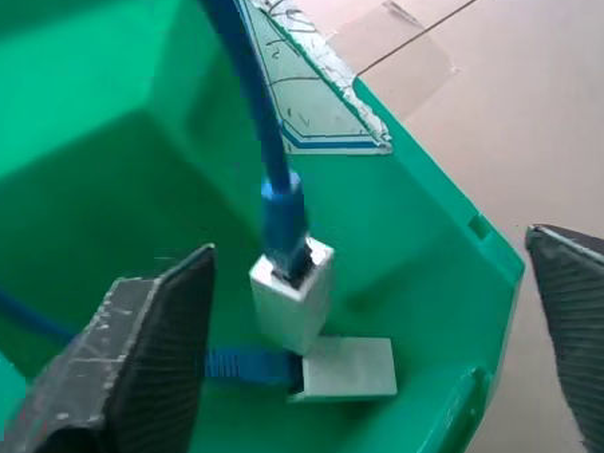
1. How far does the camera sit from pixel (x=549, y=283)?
9.1 centimeters
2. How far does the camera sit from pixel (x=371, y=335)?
19.8 centimeters
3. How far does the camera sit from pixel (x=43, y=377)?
6.2 centimeters
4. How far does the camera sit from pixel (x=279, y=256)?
14.9 centimeters
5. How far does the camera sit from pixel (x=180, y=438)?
8.0 centimeters
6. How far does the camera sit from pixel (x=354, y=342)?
18.9 centimeters
